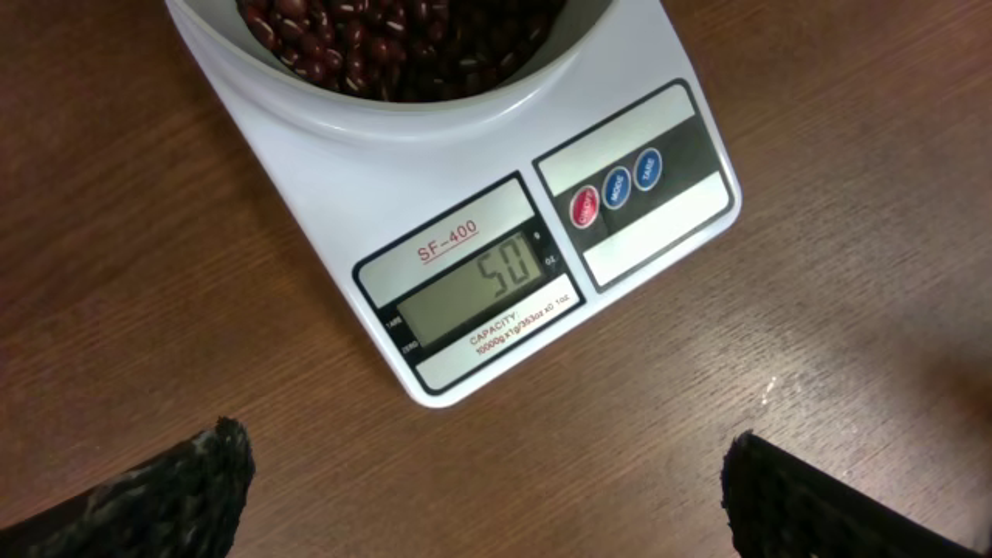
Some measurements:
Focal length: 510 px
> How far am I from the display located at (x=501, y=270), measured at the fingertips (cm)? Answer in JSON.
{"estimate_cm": 9.3}
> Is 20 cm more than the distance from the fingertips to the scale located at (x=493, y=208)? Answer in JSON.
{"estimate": true}
